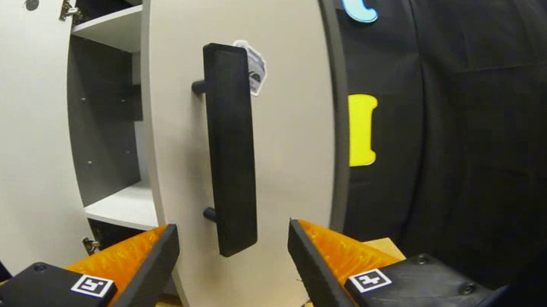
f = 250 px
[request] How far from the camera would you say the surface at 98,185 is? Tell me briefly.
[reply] It's about 17.5 inches away.
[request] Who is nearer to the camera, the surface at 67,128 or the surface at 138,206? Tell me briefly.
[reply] It looks like the surface at 67,128 is nearer.
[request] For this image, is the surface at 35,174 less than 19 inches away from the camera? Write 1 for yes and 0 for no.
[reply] 1
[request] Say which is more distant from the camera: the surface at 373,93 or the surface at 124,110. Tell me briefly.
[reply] The surface at 373,93 is farther.
